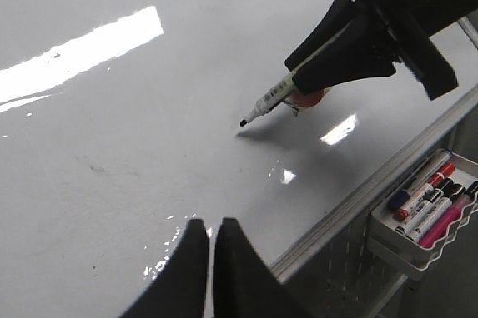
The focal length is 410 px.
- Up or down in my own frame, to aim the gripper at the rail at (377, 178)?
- down
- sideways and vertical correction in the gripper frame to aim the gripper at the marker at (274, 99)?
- 56 millimetres to the right and 24 millimetres down
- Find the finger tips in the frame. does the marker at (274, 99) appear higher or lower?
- higher
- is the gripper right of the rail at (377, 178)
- no
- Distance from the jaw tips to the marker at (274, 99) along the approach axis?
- 235 millimetres
